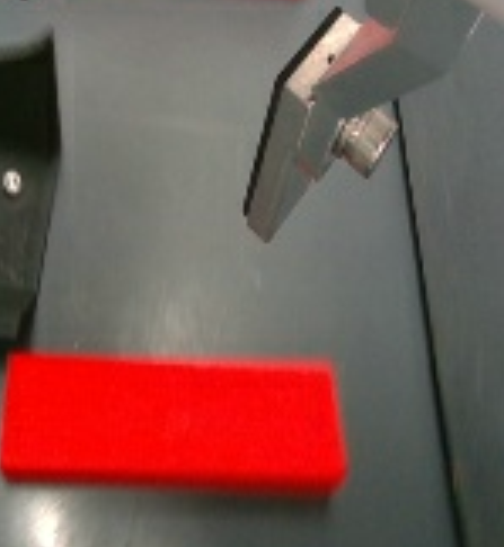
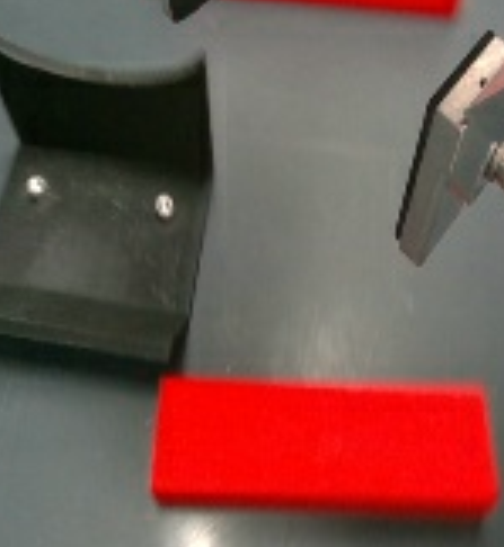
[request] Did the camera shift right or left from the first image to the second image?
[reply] Left
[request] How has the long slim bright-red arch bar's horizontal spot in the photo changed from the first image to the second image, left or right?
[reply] Right
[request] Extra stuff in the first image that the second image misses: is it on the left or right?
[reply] Right
